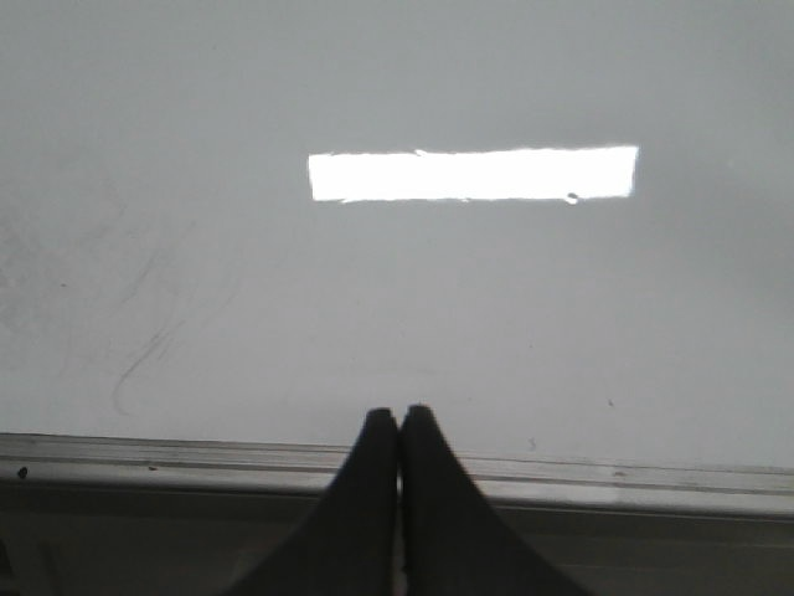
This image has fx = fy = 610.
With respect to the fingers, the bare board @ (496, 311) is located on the right.
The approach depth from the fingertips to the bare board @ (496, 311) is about 0.155 meters.
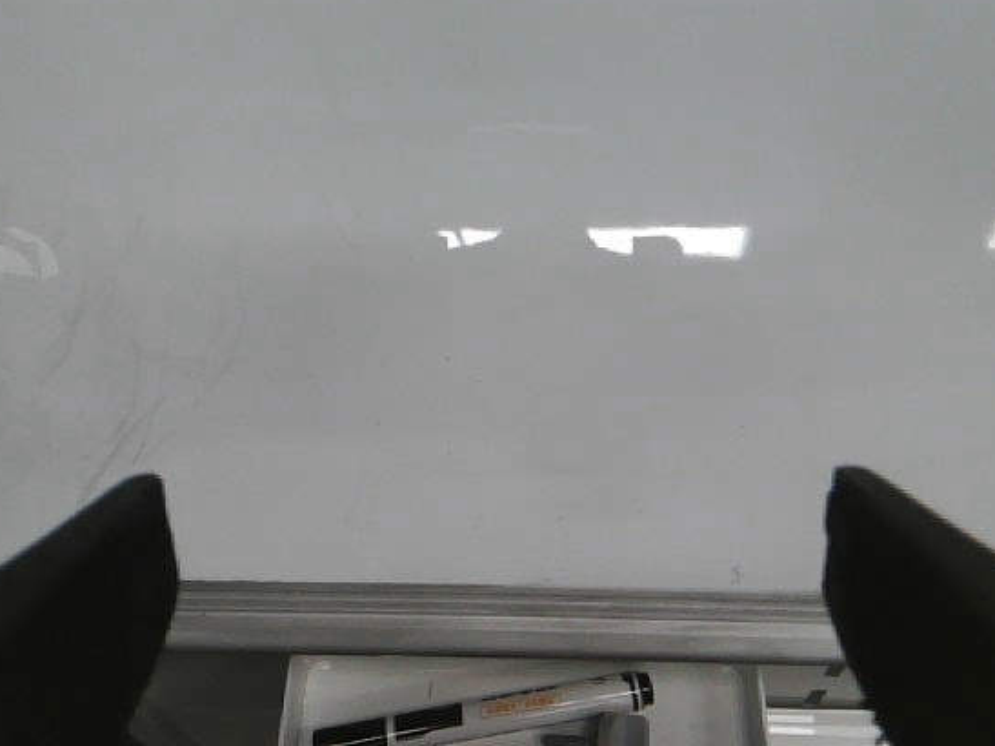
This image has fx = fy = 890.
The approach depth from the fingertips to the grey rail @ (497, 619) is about 0.105 meters.
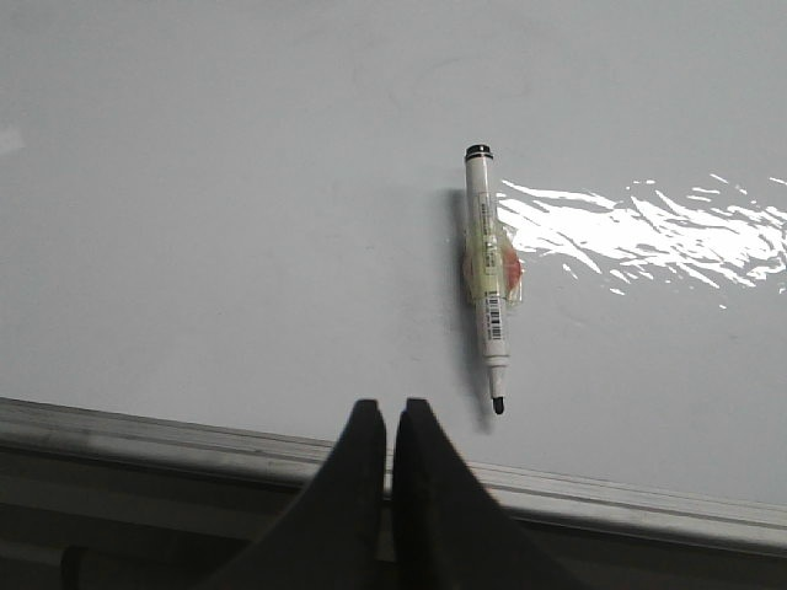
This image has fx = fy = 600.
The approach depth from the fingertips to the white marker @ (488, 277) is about 0.178 meters.
